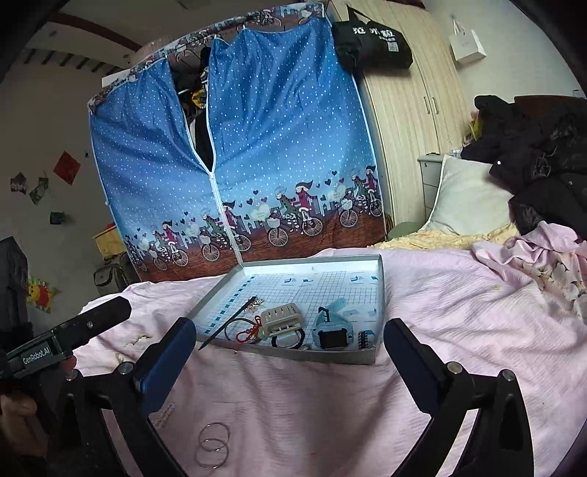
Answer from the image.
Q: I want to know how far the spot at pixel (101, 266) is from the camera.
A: 122.8 cm.
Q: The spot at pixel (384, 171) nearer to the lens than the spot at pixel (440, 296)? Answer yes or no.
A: No.
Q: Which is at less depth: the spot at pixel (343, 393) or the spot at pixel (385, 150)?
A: The spot at pixel (343, 393).
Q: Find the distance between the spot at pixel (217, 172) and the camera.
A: 97.5 cm.
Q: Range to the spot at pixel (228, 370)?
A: 29.7 cm.
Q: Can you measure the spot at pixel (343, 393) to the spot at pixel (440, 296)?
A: 21.7 cm.
